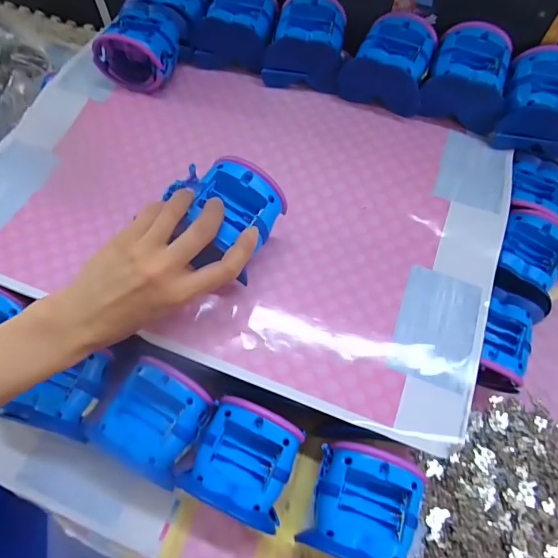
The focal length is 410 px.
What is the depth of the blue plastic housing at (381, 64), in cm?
47.0
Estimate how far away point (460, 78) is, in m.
0.42
